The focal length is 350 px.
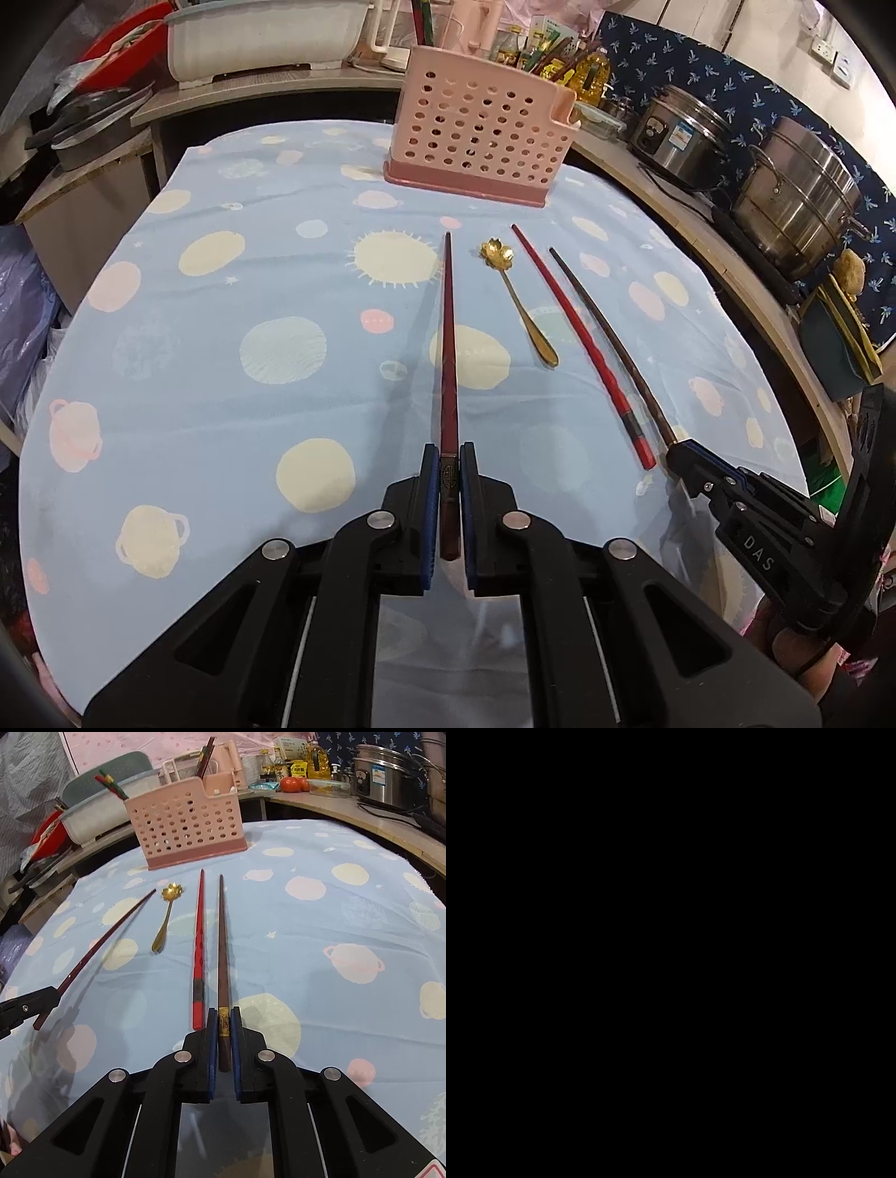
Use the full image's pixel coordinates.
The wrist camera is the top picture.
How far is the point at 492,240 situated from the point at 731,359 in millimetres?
301

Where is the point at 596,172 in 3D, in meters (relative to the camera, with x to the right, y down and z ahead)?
(0.291, -0.375, 0.557)

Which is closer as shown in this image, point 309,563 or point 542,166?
point 309,563

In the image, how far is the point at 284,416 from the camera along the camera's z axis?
0.483 ft

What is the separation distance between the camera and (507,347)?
0.208 m

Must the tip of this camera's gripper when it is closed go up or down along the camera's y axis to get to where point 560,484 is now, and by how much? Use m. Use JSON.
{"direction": "down", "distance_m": 0.026}

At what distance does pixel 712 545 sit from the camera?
0.507 feet

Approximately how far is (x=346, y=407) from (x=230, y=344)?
7.7cm

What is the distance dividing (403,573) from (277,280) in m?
0.189

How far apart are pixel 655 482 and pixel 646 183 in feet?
2.007

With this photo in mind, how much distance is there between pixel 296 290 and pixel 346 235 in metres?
0.069

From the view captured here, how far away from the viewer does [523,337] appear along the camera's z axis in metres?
0.218

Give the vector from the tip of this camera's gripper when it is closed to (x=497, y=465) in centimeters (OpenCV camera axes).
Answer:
(2.3, 1.4, 3.0)

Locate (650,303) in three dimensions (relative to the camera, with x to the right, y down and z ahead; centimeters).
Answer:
(20.0, -6.0, 29.7)

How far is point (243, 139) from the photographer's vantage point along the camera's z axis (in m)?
0.321

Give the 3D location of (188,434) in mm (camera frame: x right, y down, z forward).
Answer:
(-123, 33, 126)

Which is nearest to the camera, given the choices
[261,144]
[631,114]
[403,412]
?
[403,412]

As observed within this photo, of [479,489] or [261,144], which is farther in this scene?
[261,144]

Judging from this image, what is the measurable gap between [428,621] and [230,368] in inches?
5.94

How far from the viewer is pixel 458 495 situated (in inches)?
4.44

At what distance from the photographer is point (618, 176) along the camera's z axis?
0.512 metres

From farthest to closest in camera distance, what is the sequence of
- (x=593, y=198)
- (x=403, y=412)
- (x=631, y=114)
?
(x=631, y=114) → (x=593, y=198) → (x=403, y=412)

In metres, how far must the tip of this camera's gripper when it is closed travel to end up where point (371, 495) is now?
0.040

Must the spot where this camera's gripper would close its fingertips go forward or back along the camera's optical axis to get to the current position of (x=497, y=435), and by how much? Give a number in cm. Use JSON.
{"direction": "forward", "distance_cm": 4.0}

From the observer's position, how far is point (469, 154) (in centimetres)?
29.5

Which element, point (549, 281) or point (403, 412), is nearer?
point (403, 412)

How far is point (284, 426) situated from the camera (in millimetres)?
144
